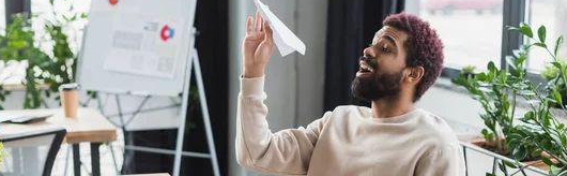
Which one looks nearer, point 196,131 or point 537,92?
point 537,92

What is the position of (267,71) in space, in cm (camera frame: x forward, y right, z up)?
(397, -8, 8)

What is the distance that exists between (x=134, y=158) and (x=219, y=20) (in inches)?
33.5

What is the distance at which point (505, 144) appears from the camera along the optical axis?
2.47 meters

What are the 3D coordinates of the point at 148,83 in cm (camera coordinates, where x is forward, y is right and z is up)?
(376, -63, 2)

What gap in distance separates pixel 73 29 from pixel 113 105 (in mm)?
442

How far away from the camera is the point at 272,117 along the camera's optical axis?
402cm

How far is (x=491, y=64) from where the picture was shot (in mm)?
2258

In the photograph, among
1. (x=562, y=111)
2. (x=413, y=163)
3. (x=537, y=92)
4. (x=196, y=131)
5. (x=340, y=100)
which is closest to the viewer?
(x=413, y=163)

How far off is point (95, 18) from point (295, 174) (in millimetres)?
2044

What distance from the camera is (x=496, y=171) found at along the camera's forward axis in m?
2.66

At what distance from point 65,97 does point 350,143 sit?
1720mm

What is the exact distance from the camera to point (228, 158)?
14.4ft

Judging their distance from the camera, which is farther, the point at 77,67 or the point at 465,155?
the point at 77,67

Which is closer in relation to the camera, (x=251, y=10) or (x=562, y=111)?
(x=562, y=111)

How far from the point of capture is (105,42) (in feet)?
12.3

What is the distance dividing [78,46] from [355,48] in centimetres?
152

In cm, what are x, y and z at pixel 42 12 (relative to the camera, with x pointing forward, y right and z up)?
(410, -122, 38)

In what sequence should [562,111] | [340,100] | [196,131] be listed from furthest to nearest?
1. [196,131]
2. [340,100]
3. [562,111]

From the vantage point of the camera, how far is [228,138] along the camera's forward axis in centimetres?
437

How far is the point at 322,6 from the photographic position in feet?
13.0

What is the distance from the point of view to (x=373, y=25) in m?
3.31

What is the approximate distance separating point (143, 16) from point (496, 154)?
1.95 meters
